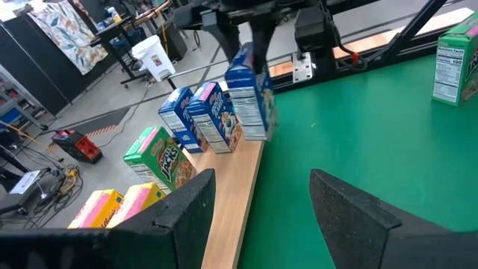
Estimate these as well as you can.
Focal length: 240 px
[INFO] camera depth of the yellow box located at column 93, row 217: 294 millimeters
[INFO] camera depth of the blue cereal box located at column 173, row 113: 450 millimeters
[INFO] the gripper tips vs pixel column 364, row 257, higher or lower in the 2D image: higher
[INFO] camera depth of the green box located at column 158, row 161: 392 millimeters
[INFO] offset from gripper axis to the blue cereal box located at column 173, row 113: left 137 millimeters, then down 57 millimeters
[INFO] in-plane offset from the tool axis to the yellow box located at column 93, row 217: left 191 millimeters, then down 137 millimeters
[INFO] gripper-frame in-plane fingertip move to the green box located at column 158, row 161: left 145 millimeters, then down 116 millimeters
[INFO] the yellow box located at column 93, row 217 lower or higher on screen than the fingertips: lower
